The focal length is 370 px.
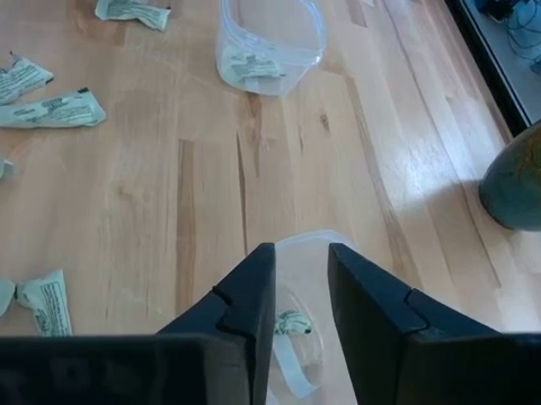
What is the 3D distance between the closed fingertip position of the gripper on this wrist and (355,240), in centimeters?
17.4

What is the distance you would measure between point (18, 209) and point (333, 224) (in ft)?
0.65

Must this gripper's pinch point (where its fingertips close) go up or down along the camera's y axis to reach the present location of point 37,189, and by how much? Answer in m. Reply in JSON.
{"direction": "up", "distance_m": 0.025}

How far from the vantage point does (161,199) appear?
9.15 inches

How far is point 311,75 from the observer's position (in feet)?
1.15

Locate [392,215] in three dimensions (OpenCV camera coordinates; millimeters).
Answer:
(101, 11, 301)

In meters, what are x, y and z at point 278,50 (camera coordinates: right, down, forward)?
(0.006, -0.111, 0.267)

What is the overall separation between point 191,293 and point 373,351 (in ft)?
0.51

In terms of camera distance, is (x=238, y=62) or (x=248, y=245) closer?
(x=248, y=245)

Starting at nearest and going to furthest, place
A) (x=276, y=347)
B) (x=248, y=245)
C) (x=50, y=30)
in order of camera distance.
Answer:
(x=276, y=347)
(x=248, y=245)
(x=50, y=30)

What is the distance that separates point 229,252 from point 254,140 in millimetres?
96

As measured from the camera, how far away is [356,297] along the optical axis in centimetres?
8.0

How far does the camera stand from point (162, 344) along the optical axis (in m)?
0.04

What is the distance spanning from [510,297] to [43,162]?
36.2cm

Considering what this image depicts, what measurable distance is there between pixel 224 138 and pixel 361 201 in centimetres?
11.8

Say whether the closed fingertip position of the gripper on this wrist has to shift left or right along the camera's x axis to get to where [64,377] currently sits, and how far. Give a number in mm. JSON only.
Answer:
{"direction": "left", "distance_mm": 33}

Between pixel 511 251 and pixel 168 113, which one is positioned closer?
pixel 168 113

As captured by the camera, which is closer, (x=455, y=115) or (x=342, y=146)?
(x=342, y=146)

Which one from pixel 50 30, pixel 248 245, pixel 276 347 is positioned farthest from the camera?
pixel 50 30

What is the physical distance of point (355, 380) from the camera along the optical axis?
0.278 feet

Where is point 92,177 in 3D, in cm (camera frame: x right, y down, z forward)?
(-10.7, -1.5, 22.3)

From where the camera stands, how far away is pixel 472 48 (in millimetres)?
511

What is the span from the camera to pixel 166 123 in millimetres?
261

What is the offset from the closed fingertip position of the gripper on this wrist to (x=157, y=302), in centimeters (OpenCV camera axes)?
(-7.4, 3.6, 9.3)

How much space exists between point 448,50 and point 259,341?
0.54 metres

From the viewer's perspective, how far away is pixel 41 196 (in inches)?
8.11

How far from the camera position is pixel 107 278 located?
198 mm
